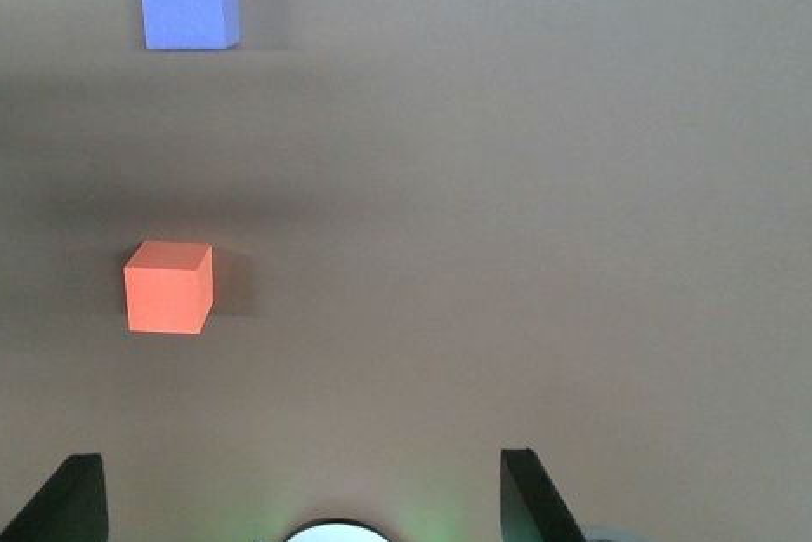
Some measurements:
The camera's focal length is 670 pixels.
(1) Gripper frame: the purple block seen at [188, 7]'s up/down offset from the tool axis? Tell me briefly.
Solution: Looks like 6.9 in up.
(2) Compared with the jaws, is the purple block seen at [188, 7] on the left or the right? Tell me briefly.
Solution: Left!
(3) What is the distance that the fingertips are from the orange block seen at [170, 289]? Answer in a sentence.
Solution: The gap is 16.9 in.
